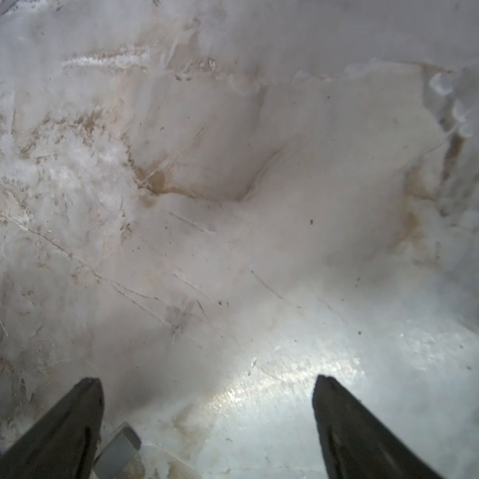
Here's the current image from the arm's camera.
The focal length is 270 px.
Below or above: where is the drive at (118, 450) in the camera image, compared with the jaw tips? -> below
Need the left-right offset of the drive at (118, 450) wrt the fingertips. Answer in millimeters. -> left by 69 mm
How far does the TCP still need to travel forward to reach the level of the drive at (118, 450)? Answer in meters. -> 0.050 m
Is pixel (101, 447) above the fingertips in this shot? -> no
